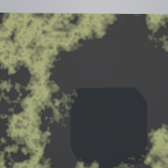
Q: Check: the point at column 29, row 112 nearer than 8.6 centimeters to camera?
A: No.
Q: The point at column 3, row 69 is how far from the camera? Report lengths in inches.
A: Around 7.9 inches.
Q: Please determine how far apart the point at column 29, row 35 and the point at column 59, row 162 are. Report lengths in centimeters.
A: Around 9.1 centimeters.
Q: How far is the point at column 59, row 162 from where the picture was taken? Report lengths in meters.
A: Around 0.204 meters.
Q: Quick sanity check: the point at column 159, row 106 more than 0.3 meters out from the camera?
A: No.
